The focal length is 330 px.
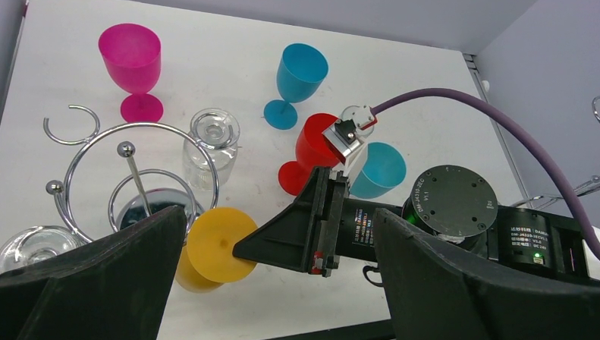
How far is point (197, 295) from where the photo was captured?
0.510 m

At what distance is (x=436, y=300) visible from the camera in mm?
85

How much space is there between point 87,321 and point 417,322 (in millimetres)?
89

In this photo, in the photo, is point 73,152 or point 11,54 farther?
point 11,54

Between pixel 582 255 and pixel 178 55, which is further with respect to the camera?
pixel 178 55

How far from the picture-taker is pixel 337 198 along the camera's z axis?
0.297 m

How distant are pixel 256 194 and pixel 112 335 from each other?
527 mm

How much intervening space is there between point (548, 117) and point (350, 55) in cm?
54.0

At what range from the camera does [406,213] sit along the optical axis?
240 mm

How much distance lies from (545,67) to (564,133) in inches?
7.22

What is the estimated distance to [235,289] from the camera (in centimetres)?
53.1

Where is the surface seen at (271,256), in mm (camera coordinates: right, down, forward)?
(-27, 83, 312)

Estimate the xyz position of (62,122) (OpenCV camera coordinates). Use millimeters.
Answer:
(-413, -83, 554)

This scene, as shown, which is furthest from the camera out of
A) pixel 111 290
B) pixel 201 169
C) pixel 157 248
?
pixel 201 169

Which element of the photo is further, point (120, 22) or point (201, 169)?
point (120, 22)

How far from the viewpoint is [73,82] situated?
23.24 inches

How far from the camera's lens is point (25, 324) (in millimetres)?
58

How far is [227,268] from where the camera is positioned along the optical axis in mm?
318

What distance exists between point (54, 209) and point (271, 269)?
0.357m

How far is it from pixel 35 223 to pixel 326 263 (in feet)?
1.536

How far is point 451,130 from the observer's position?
0.856m

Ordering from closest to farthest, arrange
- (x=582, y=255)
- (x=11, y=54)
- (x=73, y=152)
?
(x=582, y=255), (x=73, y=152), (x=11, y=54)

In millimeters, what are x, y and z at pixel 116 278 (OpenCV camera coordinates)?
(-51, 30, 88)
